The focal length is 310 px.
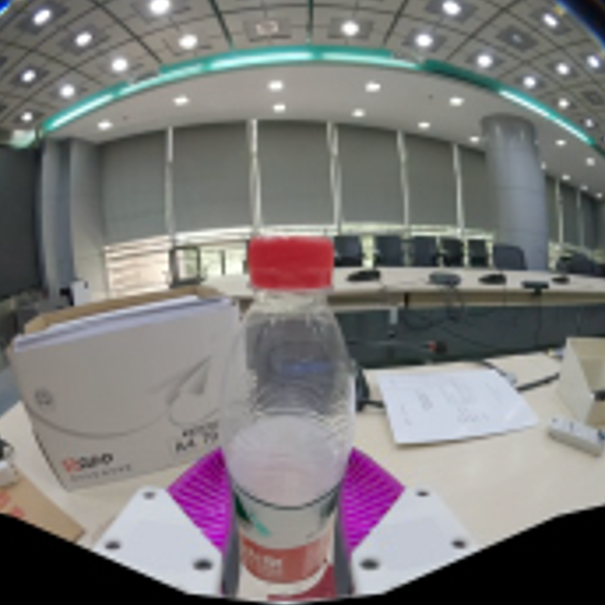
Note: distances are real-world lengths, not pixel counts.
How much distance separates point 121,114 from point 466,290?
14.704ft

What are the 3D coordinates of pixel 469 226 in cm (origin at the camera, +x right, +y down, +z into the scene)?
(346.1, -161.6, 555.2)

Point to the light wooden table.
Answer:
(543, 469)

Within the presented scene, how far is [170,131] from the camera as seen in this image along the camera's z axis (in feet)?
13.837

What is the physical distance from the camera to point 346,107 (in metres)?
3.996

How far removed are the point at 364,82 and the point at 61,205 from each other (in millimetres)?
4435

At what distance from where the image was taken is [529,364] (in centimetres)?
60.9

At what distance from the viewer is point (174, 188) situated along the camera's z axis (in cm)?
444.1

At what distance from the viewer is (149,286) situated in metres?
4.630

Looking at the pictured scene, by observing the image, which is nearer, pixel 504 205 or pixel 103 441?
pixel 103 441

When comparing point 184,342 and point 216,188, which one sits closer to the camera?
point 184,342

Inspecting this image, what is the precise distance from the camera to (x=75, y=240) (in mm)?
3466

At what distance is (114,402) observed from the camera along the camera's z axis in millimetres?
302

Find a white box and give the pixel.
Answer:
[599,374]

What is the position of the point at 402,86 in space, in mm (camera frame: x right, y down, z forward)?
(1312, -2796, 3021)

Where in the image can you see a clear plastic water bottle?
(290, 409)

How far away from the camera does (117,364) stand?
0.300 metres

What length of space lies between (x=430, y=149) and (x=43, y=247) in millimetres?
6780

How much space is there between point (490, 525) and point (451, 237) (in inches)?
235.49

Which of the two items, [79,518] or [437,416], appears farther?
[437,416]
